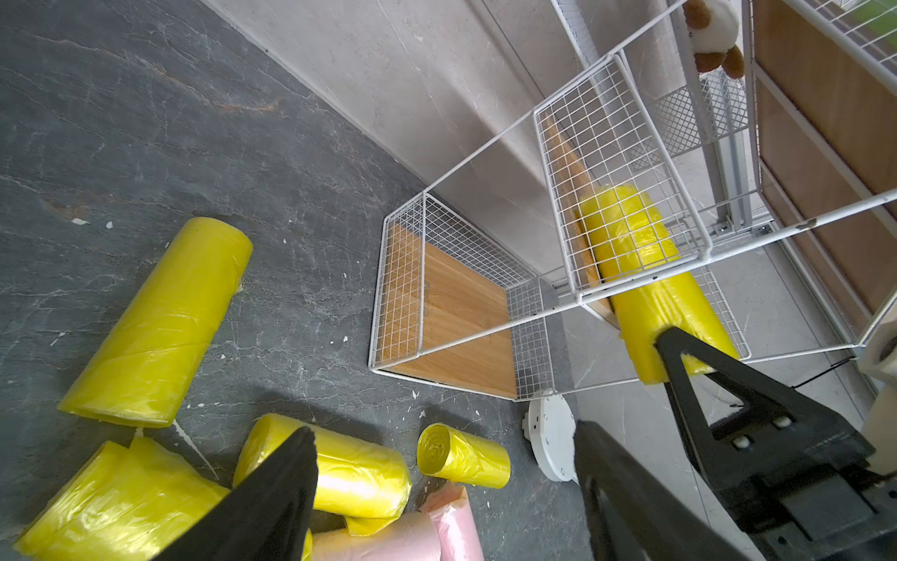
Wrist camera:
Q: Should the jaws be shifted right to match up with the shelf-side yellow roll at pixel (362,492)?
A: No.
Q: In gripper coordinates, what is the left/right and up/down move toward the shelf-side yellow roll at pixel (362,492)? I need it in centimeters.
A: 7 cm left and 18 cm down.
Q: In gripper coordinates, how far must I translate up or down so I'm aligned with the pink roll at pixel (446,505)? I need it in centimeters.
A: 26 cm down.
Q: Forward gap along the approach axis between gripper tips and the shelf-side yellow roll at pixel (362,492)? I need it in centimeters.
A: Approx. 9 cm.
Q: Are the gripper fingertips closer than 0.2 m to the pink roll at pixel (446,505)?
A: No.
